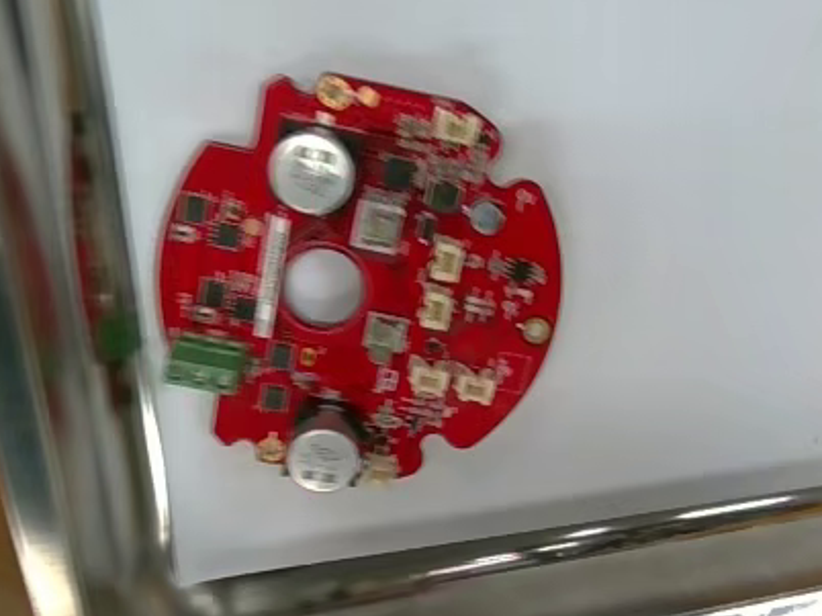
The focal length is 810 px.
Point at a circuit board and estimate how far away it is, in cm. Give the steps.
Location: (358, 285)
Edges: (313, 490), (399, 89)
Apparent size = √((399 - 313)² + (490 - 89)²) = 410 px
Physical size ≈ 8.8 cm
Distance = focal length × physical size / apparent size = 810 × 8.8 / 410 = 17.4 cm
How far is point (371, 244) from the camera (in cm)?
17.6
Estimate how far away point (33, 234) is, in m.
0.150
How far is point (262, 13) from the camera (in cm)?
16.3
